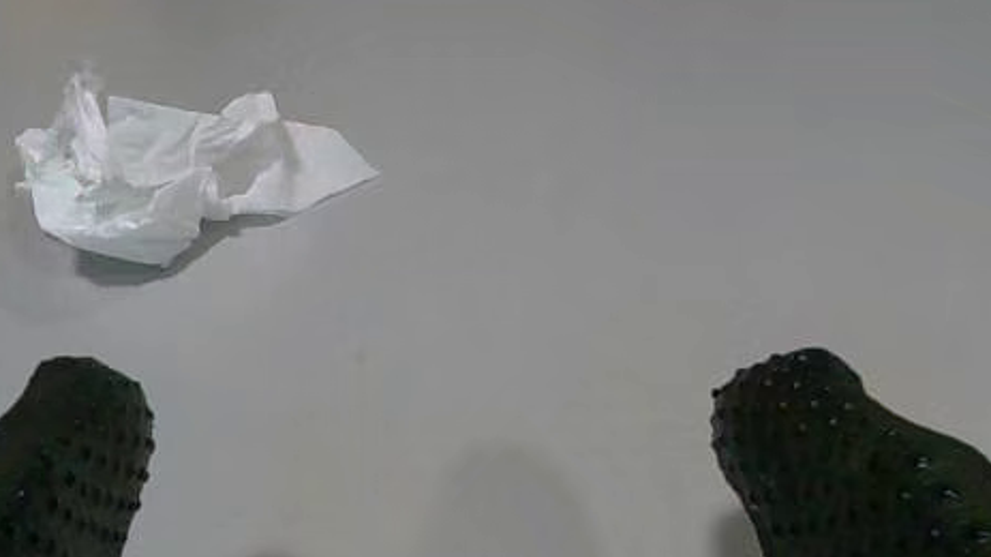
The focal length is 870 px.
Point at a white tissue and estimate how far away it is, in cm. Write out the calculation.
Location: (129, 183)
Opposite edges: (22, 156), (334, 193)
Apparent size = sqrt((334 - 22)^2 + (193 - 156)^2) = 314 px
Physical size: about 8.0 cm
Depth = focal length * physical size / apparent size = 870 * 8.0 / 314 = 22.2 cm
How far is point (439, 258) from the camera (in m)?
0.19
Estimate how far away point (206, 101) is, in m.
0.28
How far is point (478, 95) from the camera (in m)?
0.24
